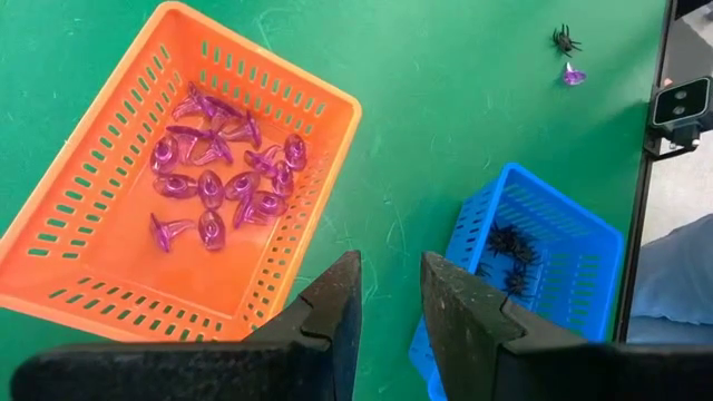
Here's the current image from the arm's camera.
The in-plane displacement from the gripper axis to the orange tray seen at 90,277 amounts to 0.153 m to the left and 0.046 m down.
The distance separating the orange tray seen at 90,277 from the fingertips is 0.173 m.
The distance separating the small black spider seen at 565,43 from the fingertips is 0.351 m.
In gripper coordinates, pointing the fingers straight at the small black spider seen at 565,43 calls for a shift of 0.189 m to the right and 0.083 m up.
